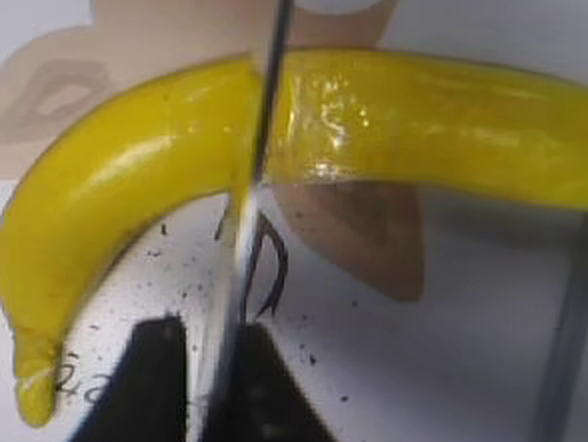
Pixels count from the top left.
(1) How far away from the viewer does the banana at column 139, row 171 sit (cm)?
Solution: Roughly 24.6 cm
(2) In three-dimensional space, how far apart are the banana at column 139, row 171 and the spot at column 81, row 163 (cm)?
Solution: Roughly 1.5 cm
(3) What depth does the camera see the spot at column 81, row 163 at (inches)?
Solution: Roughly 9.7 in
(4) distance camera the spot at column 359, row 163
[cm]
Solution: Roughly 24.8 cm
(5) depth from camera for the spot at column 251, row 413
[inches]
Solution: Roughly 3.8 in
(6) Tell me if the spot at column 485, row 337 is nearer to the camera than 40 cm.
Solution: Yes
